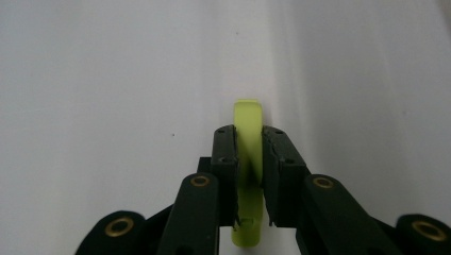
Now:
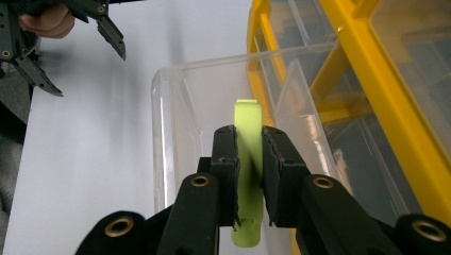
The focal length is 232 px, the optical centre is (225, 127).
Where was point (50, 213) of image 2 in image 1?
[43, 66]
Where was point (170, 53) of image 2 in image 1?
out of view
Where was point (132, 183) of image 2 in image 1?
[200, 26]
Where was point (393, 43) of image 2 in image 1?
out of view
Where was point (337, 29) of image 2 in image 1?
out of view
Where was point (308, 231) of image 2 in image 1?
on the gripper
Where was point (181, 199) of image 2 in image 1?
on the gripper
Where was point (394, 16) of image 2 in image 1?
out of view
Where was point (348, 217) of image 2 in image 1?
on the gripper
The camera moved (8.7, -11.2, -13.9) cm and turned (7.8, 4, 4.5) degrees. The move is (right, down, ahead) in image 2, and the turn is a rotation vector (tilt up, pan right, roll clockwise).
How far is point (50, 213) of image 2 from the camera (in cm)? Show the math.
In image 1: (43, 66)
Lens distortion: small
With the camera's turn undone = (43, 66) rotated by (-7.8, -4, -4.5) degrees = (17, 112)
Parallax in y = 112 − 213 = -101 px
Pixels from centre = 112 − 127 = -15 px
Depth = (focal length × move down − pixels from centre × move ahead) / parallax = (232 × (-11.2) − (-15) × (-13.9)) / (-101) = (-2598.4 − 208.5) / (-101) = -2806.9 / (-101) = 27.8 cm
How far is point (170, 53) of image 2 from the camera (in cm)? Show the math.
In image 1: out of view, so can't triangulate
Estimated depth ≈ 37.7 cm
